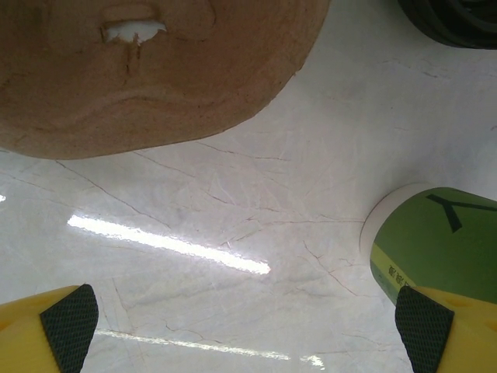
L/R of the loose lid located at <458, 19> w.r.t. gripper: Right
Image vertical correction to aim the gripper at the brown pulp carrier located at <155, 70>: Up
the takeout coffee located at <435, 241> L/R of the gripper: Right
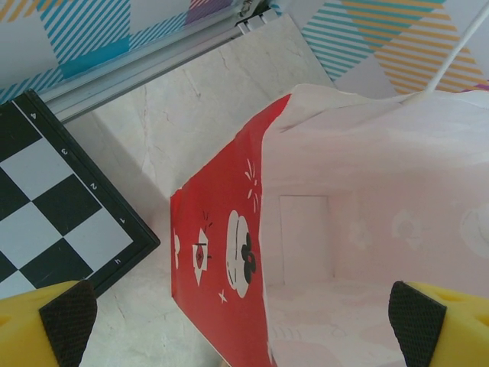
L/R of the open red-and-white gift bag located at <344, 230> w.r.t. gripper: Right
